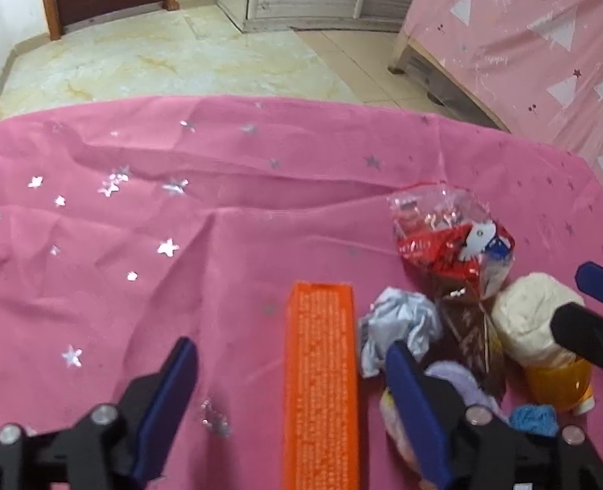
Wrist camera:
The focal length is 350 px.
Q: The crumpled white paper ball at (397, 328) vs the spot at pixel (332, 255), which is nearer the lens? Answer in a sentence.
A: That would be the crumpled white paper ball at (397, 328).
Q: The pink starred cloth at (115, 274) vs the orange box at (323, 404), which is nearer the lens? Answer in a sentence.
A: That would be the orange box.
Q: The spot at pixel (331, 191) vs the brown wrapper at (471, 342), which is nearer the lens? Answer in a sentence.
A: That would be the brown wrapper at (471, 342).
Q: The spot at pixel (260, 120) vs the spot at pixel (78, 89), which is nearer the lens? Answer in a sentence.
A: That would be the spot at pixel (260, 120).
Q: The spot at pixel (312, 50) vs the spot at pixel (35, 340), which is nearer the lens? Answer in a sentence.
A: That would be the spot at pixel (35, 340).
